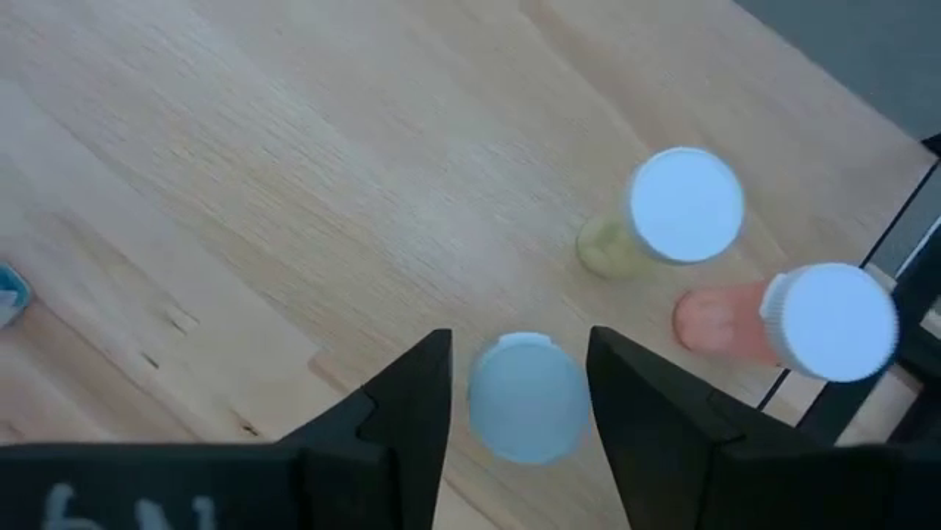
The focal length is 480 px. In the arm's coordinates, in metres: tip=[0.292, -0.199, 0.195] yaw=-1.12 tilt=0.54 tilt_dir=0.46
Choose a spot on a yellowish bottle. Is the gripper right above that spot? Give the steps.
Yellowish bottle: at (669, 214)
Where the gripper would land: (525, 351)
Error right in the picture ≈ 0.031 m
Error up in the picture ≈ 0.030 m
Picture right, in the arm's axes = (cos(yaw), sin(yaw)) = (cos(-1.12), sin(-1.12)) = (0.436, -0.900)
Picture up, in the arm's axes = (-sin(yaw), cos(yaw)) = (0.900, 0.436)
Move = error right × picture right + error up × picture up = 0.031 × (0.436, -0.900) + 0.030 × (0.900, 0.436) = (0.041, -0.015) m
Goal = tip + move = (0.292, -0.199) + (0.041, -0.015) = (0.333, -0.214) m
Length of the move = √(0.041² + (-0.015)²) = 0.044 m
Lined up (within 0.02 m)? 0.044 ≥ 0.02, so no
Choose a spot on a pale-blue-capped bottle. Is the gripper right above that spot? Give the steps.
Pale-blue-capped bottle: at (525, 396)
Where the gripper would land: (525, 351)
Error right in the picture ≈ -0.001 m
Error up in the picture ≈ -0.009 m
Picture right, in the arm's axes = (cos(yaw), sin(yaw)) = (cos(-1.12), sin(-1.12)) = (0.436, -0.900)
Picture up, in the arm's axes = (-sin(yaw), cos(yaw)) = (0.900, 0.436)
Move = error right × picture right + error up × picture up = -0.001 × (0.436, -0.900) + (-0.009) × (0.900, 0.436) = (-0.009, -0.003) m
Goal = tip + move = (0.292, -0.199) + (-0.009, -0.003) = (0.283, -0.202) m
Length of the move = √((-0.009)² + (-0.003)²) = 0.009 m
Lined up (within 0.02 m)? 0.009 < 0.02, so yes
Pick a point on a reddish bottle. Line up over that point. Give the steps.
Reddish bottle: at (802, 320)
Where the gripper would land: (525, 351)
Error right in the picture ≈ 0.061 m
Error up in the picture ≈ 0.007 m
Picture right, in the arm's axes = (cos(yaw), sin(yaw)) = (cos(-1.12), sin(-1.12)) = (0.436, -0.900)
Picture up, in the arm's axes = (-sin(yaw), cos(yaw)) = (0.900, 0.436)
Move = error right × picture right + error up × picture up = 0.061 × (0.436, -0.900) + 0.007 × (0.900, 0.436) = (0.033, -0.052) m
Goal = tip + move = (0.292, -0.199) + (0.033, -0.052) = (0.325, -0.251) m
Length of the move = √(0.033² + (-0.052)²) = 0.062 m
Lined up before the move (within 0.02 m)? 0.062 ≥ 0.02, so no
